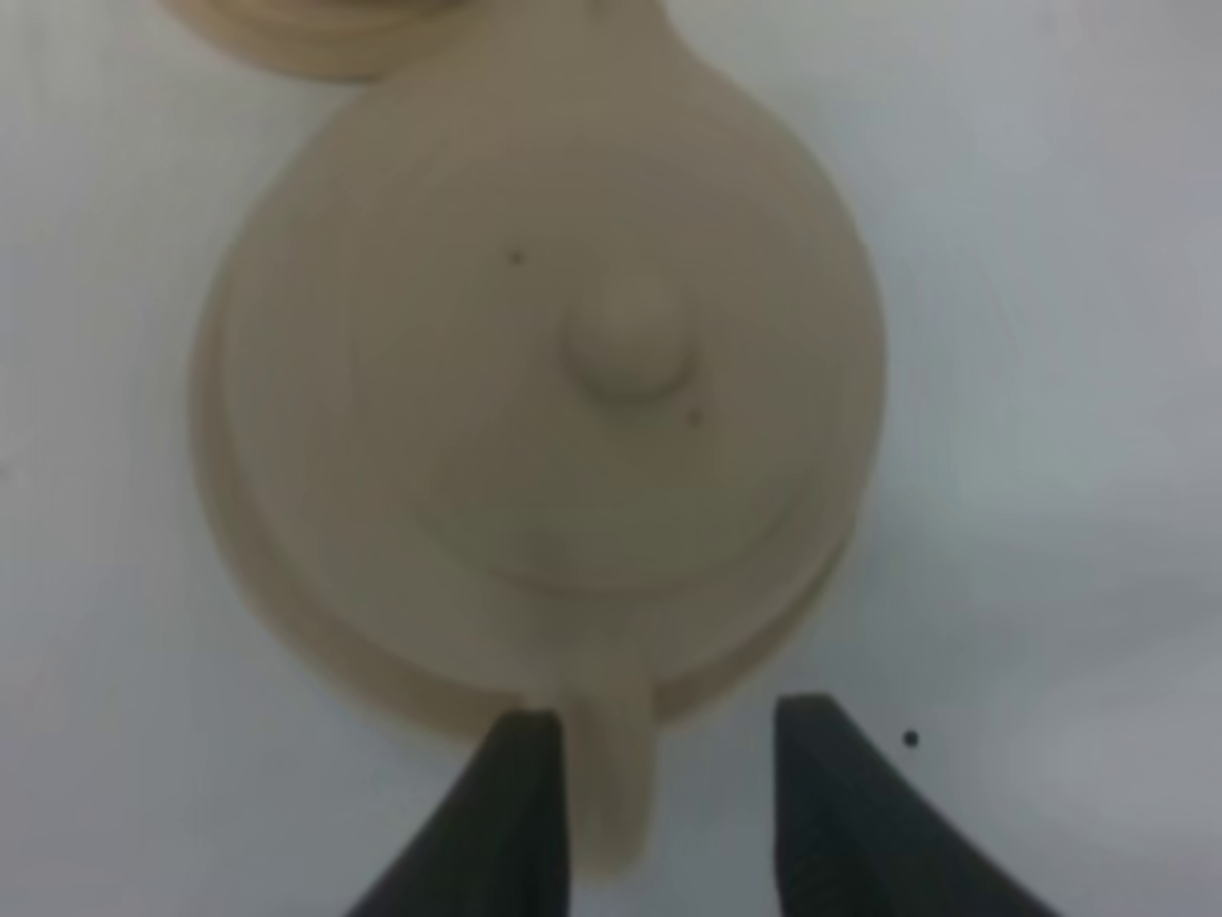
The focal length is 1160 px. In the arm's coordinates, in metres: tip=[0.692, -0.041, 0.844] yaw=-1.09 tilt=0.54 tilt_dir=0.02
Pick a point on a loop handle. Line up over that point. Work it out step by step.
Loop handle: at (611, 765)
Where the gripper would land: (496, 677)
Offset right in the picture ≈ 0.021 m
Offset up in the picture ≈ -0.016 m
Picture right, in the arm's axes = (cos(yaw), sin(yaw)) = (cos(-1.09), sin(-1.09)) = (0.462, -0.887)
Picture up, in the arm's axes = (-sin(yaw), cos(yaw)) = (0.887, 0.462)
Move = offset right · picture right + offset up · picture up = 0.021 · (0.462, -0.887) + (-0.016) · (0.887, 0.462) = (-0.004, -0.026) m
Target = tip + move = (0.692, -0.041) + (-0.004, -0.026) = (0.688, -0.067) m
Length of the move = √((-0.004)² + (-0.026)²) = 0.026 m
Lined up already (within 0.02 m)? 0.026 ≥ 0.02, so no
